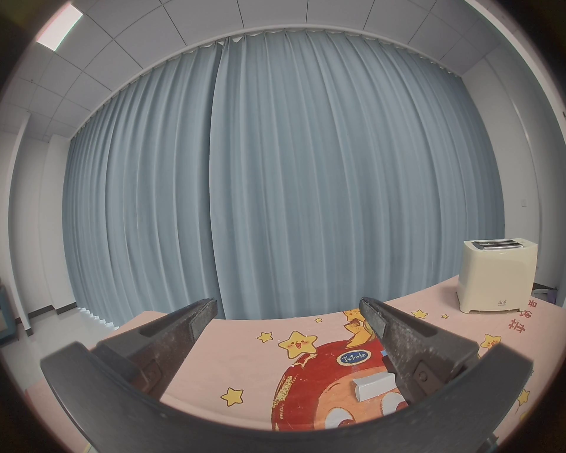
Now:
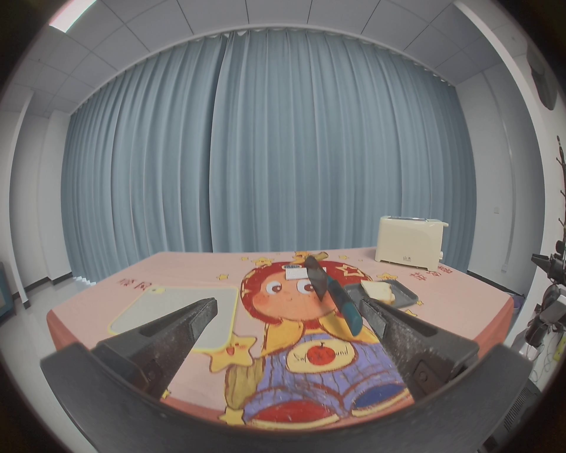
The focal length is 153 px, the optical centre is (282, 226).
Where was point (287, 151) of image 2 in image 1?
[305, 161]
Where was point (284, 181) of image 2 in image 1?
[305, 199]
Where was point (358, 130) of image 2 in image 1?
[384, 130]
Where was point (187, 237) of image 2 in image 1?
[188, 275]
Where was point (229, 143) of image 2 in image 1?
[232, 157]
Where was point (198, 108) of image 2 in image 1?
[193, 120]
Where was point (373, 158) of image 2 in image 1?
[405, 162]
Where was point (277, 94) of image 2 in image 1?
[285, 96]
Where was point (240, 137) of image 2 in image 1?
[245, 148]
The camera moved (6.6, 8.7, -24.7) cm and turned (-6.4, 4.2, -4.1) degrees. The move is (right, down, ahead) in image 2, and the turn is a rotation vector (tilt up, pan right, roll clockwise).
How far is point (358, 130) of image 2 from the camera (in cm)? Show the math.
In image 1: (384, 130)
Lens distortion: too large to triangulate
Depth by eye ≈ 105.1 cm
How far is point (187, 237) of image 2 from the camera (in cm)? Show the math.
In image 1: (188, 275)
Lens distortion: too large to triangulate
Depth by eye ≈ 113.0 cm
